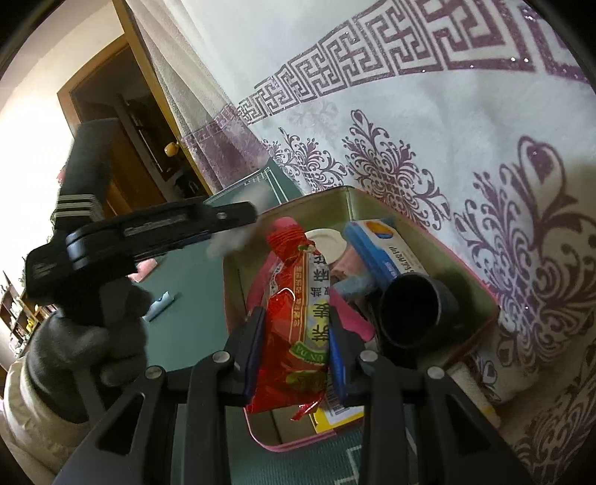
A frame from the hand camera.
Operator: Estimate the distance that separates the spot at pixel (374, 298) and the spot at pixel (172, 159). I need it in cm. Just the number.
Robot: 377
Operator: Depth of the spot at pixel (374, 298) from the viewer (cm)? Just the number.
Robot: 19
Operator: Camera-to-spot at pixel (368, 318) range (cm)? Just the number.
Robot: 18
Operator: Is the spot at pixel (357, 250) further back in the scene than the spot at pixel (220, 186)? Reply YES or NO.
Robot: NO
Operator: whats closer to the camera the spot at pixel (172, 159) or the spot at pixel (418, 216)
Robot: spot at pixel (418, 216)
